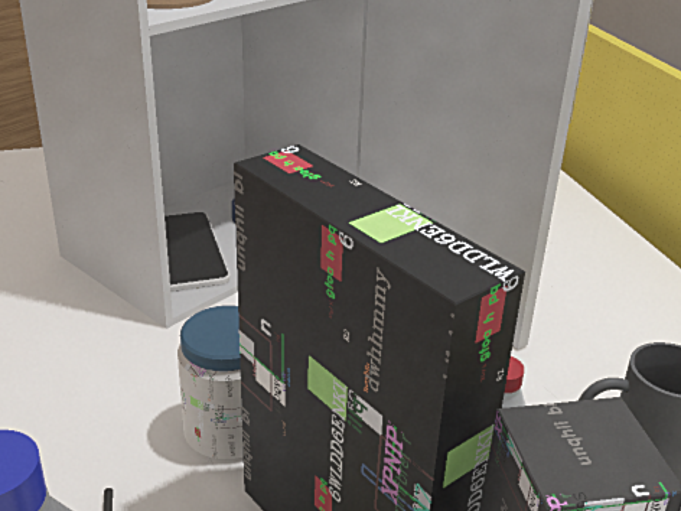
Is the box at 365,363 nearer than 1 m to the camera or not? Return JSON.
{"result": true}

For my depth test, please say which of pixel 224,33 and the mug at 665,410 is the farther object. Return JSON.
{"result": "pixel 224,33"}

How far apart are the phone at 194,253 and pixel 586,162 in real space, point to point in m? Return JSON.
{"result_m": 0.610}

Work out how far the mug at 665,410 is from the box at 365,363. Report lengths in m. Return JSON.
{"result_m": 0.298}

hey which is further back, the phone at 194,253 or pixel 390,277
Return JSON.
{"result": "phone at 194,253"}

